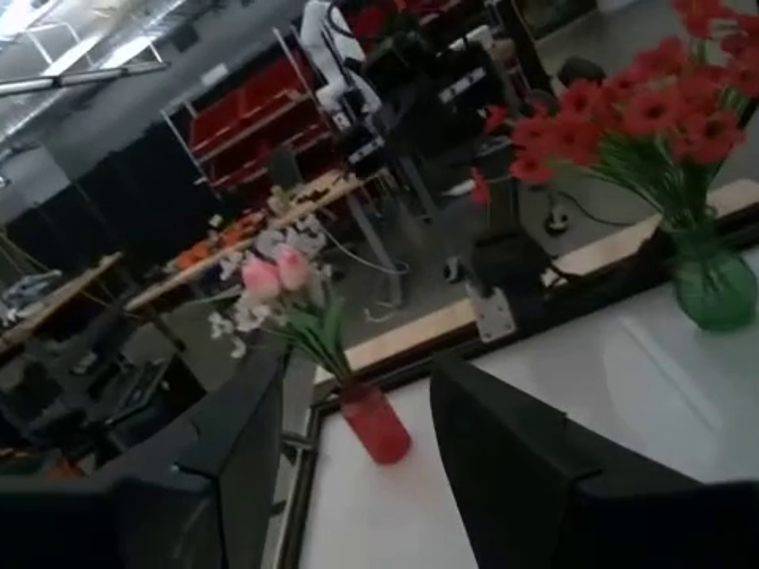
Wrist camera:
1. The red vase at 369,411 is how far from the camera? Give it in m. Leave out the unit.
0.643
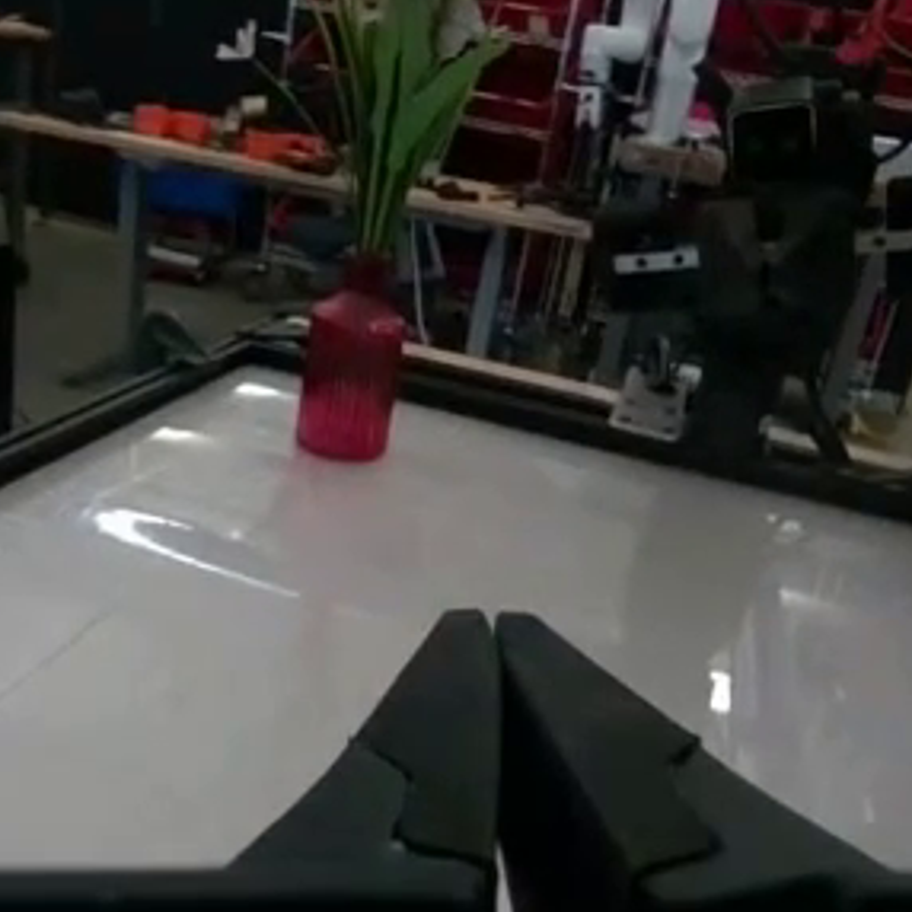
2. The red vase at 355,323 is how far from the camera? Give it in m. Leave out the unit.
0.622
